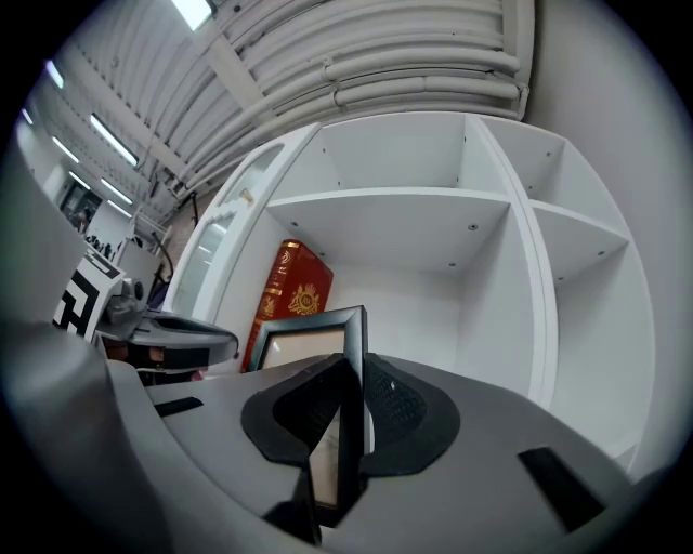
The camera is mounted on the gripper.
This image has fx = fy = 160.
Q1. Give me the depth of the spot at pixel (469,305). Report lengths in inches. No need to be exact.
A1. It's 11 in away.

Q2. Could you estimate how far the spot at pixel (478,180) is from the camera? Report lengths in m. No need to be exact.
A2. I'd estimate 0.25 m.

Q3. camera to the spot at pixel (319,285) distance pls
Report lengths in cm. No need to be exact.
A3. Its depth is about 40 cm.

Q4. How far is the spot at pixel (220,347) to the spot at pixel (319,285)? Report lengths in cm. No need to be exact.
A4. Around 28 cm.

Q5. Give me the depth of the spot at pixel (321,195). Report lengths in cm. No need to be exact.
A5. Roughly 23 cm.

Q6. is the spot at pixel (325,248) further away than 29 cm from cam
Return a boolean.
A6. true

